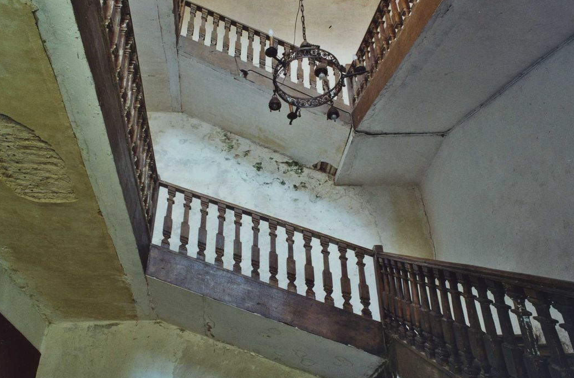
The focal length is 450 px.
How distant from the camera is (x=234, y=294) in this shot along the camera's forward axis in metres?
3.87

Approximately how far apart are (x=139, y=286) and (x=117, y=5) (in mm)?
2423

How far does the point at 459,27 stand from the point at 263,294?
8.93ft

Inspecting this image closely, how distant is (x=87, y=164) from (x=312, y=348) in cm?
247

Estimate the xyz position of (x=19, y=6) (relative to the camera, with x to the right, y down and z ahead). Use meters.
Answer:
(-1.15, -0.79, 1.93)

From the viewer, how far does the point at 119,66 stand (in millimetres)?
2759

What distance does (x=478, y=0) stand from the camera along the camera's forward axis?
3303mm

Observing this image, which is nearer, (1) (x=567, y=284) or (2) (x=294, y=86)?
(1) (x=567, y=284)

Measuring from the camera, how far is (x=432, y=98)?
15.0 ft

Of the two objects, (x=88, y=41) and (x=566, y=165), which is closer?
(x=88, y=41)

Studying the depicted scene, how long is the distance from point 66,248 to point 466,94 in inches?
157

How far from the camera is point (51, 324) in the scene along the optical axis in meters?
4.70

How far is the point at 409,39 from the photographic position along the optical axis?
391cm

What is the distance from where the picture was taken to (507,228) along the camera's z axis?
4200mm

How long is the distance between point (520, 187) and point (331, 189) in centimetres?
253

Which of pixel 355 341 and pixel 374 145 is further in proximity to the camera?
pixel 374 145

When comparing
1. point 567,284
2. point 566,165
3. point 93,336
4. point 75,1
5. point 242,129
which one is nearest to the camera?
point 567,284

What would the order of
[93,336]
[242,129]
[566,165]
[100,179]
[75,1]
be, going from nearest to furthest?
[75,1] < [100,179] < [566,165] < [93,336] < [242,129]

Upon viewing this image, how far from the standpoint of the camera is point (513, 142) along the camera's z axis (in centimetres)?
420

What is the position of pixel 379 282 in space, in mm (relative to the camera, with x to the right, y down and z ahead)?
(822, 830, 3969)

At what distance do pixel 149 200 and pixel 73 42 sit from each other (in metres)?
1.90

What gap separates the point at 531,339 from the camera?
1.97m

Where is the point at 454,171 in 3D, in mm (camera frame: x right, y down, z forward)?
(1961, -207, 5259)
